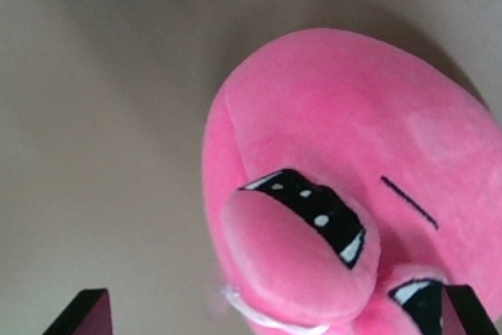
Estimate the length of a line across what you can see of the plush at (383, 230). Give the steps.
Physical size ≈ 17.6 cm
Edge pixels: (211, 108), (500, 314)
Apparent size = √((500 - 211)² + (314 - 108)²) = 355 px
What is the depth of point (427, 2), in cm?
33.0
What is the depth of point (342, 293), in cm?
18.5
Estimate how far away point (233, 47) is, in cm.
36.8
